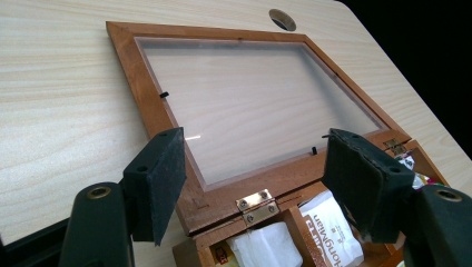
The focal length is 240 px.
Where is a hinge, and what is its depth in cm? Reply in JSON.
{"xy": [257, 207], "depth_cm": 14.0}
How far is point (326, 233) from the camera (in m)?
0.17
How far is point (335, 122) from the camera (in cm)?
29.8
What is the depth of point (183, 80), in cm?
22.9
